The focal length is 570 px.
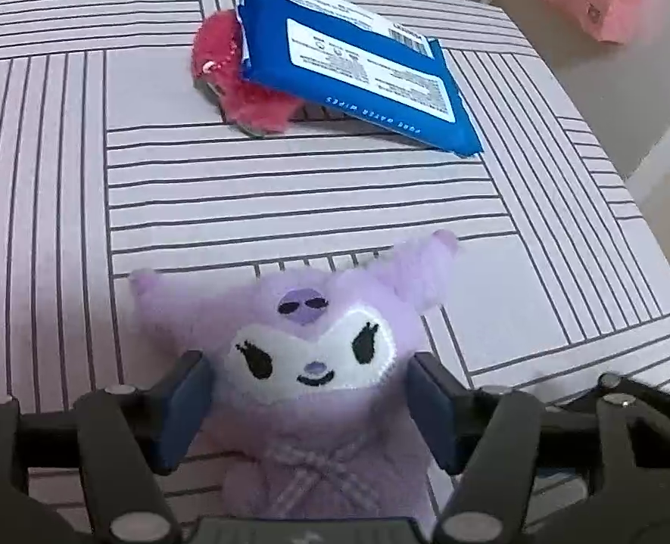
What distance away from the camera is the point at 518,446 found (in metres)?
0.09

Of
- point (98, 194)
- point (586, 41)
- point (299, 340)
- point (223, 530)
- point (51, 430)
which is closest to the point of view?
point (223, 530)

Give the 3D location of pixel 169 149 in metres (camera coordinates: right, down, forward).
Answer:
(-0.072, -0.053, 0.235)

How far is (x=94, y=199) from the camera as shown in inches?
8.38

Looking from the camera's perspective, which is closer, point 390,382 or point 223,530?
point 223,530

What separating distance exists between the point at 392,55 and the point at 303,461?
0.20 meters

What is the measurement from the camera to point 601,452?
7.9 cm

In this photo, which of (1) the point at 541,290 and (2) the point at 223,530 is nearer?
(2) the point at 223,530

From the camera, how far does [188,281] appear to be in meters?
0.21

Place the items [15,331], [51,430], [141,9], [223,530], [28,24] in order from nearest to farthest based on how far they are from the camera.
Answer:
[223,530], [51,430], [15,331], [28,24], [141,9]

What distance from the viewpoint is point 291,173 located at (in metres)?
0.24

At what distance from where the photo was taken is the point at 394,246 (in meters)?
0.24

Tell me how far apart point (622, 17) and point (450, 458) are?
85.1 centimetres

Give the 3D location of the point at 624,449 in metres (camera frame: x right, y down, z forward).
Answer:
(0.045, 0.028, 0.077)

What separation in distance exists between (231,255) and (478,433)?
132mm

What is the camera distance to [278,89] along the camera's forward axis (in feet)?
0.72

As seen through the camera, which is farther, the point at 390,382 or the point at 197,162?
the point at 197,162

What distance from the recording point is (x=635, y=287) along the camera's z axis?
26.2 centimetres

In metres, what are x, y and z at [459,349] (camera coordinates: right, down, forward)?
(0.049, 0.031, 0.219)

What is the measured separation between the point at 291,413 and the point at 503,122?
0.731 ft

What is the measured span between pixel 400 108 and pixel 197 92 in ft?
0.32

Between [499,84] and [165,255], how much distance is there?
0.747 feet

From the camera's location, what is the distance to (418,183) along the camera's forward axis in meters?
0.26
